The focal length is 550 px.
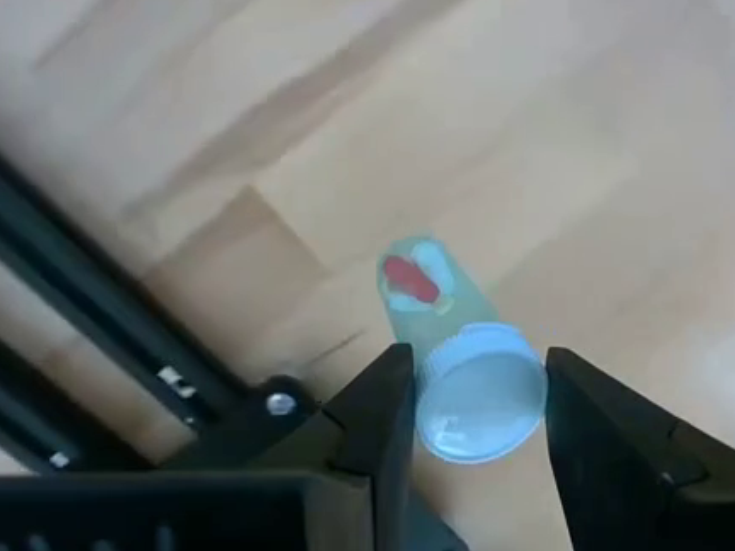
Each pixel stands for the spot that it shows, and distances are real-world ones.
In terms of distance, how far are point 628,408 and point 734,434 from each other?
243 millimetres

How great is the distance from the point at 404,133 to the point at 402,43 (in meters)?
0.032

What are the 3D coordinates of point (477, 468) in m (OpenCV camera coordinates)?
(0.052, 0.091, 0.254)

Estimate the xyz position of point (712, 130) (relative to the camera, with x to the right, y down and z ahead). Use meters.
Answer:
(0.144, -0.061, 0.213)

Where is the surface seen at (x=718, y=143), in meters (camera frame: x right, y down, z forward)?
(0.148, -0.056, 0.215)

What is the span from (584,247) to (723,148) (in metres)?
0.072

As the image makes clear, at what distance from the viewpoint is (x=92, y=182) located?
215mm

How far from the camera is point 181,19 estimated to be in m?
0.200

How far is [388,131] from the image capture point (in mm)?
212

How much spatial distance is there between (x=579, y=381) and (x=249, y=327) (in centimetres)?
17.1

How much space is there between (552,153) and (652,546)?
0.597 ft

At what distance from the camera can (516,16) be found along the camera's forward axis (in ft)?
0.659

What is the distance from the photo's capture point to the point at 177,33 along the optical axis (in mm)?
202

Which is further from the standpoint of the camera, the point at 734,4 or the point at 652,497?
the point at 734,4

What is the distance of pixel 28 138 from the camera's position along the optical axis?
0.211 m

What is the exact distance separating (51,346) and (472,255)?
16.9cm

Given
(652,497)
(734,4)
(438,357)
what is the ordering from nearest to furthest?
1. (652,497)
2. (438,357)
3. (734,4)

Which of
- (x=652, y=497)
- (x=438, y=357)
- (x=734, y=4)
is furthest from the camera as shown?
(x=734, y=4)

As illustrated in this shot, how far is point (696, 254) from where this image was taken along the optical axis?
228mm

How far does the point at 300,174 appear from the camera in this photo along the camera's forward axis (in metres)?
0.216

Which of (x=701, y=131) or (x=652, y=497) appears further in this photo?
(x=701, y=131)

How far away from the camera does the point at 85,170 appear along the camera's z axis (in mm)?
214
